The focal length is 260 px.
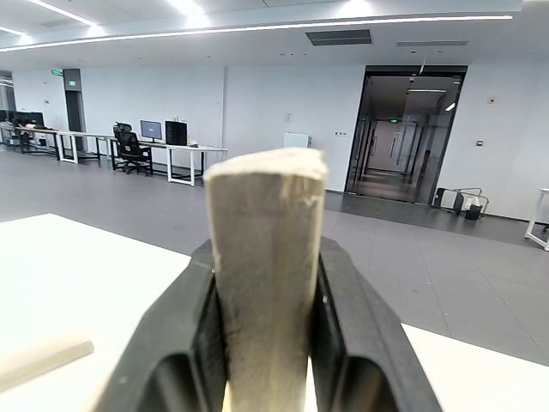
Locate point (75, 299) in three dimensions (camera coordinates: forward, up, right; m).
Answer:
(0.405, -0.122, -0.307)

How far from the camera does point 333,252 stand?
77mm

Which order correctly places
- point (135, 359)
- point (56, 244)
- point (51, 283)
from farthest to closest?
point (56, 244)
point (51, 283)
point (135, 359)

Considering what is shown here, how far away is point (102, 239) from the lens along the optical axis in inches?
24.54

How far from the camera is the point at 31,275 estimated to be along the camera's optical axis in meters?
0.450

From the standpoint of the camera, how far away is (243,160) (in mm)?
60

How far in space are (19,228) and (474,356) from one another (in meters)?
0.963

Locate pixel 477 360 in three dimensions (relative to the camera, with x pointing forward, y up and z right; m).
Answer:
(0.361, -0.195, 0.285)

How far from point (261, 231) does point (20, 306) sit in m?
0.497

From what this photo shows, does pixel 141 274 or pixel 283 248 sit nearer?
pixel 283 248

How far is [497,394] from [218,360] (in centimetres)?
41.2

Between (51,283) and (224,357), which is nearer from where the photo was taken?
(224,357)

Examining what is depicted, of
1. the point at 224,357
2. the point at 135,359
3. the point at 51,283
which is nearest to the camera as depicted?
the point at 135,359

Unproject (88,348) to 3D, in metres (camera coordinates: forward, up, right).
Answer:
(0.311, -0.152, -0.221)

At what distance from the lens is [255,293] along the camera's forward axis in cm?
6.3

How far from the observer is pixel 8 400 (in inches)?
9.47

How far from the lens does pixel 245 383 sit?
0.246 ft

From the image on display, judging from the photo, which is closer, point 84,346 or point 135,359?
point 135,359

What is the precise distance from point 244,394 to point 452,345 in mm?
439

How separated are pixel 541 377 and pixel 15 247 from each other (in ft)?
3.058

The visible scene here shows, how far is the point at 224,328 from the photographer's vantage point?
0.220 ft

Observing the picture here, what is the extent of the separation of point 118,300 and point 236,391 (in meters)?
0.418

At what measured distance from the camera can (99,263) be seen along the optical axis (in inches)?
20.18
